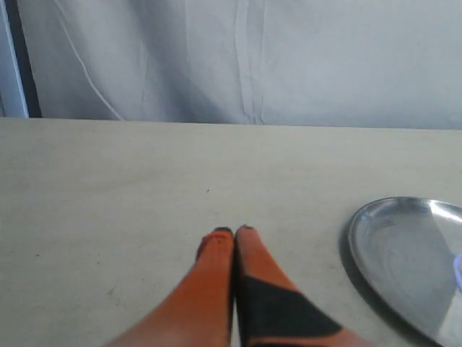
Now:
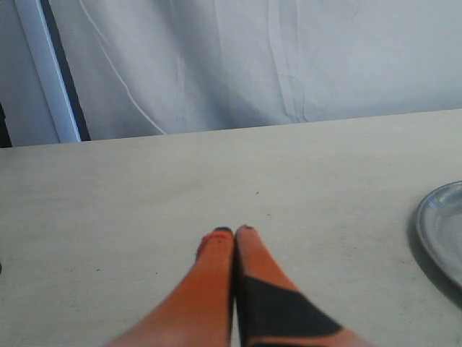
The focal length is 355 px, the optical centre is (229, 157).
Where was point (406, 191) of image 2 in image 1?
[343, 201]
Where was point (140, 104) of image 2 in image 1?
[97, 86]
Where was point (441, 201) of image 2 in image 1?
[372, 215]
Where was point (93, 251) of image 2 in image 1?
[34, 236]
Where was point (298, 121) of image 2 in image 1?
[255, 122]
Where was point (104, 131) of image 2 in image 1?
[55, 108]
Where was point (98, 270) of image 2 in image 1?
[38, 256]
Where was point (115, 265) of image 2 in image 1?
[56, 252]
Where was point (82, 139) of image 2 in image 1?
[30, 116]
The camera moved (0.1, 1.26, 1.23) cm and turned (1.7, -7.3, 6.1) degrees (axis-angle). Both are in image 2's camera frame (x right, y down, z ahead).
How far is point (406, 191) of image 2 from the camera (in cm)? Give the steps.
Match in image 1: (343, 201)
Lens distortion: small
Without the rotation = (343, 201) rotated by (-1.7, 7.3, -6.1) degrees = (401, 199)
Shift in y = 199 - 191 = 8 px, too small to triangulate
Depth by eye ≈ 47.5 cm
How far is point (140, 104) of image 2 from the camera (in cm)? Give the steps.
Match in image 1: (97, 86)
Lens distortion: small
Without the rotation = (97, 86) rotated by (-1.7, 7.3, -6.1) degrees = (141, 111)
Shift in y = 111 - 104 = 7 px, too small to triangulate
Depth by eye ≈ 77.5 cm
